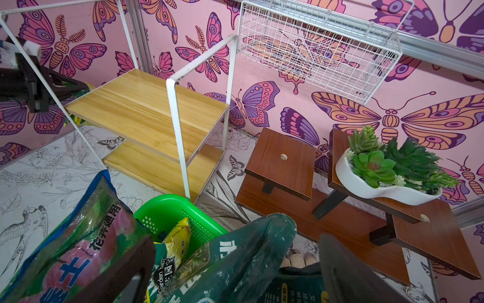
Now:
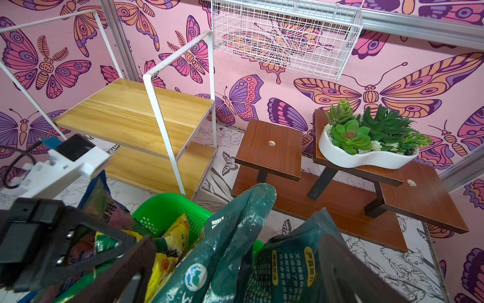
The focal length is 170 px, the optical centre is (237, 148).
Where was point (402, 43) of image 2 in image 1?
[433, 72]
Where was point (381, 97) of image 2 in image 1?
[402, 123]
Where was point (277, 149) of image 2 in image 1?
[289, 164]
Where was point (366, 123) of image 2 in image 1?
[391, 155]
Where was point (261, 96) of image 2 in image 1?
[275, 104]
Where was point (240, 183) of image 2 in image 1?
[245, 190]
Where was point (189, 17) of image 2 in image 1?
[212, 13]
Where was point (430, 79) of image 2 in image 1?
[457, 112]
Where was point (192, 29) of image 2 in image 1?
[213, 27]
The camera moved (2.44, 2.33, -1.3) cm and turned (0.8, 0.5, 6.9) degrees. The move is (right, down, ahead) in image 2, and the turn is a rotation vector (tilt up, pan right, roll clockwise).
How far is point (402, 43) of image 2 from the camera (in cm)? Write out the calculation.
Same point in image 1: (433, 72)
Lens distortion: small, but non-square pixels can throw off triangulation
Depth by eye ≈ 38.6 cm
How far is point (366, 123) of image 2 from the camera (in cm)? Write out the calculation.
Same point in image 1: (391, 155)
Lens distortion: small
Without the rotation = (391, 155) rotated by (-0.8, -0.5, -6.9) degrees = (388, 139)
Shift in x = 388 - 366 = 22 px
Pixels from centre = 388 - 237 = 151 px
Depth = (focal length × move right - pixels from centre × move ahead) / shift = (170 × 2.44 - 151 × (-1.3)) / 22 = (414.8 - (-196.3)) / 22 = 611.1 / 22 = 27.8 cm
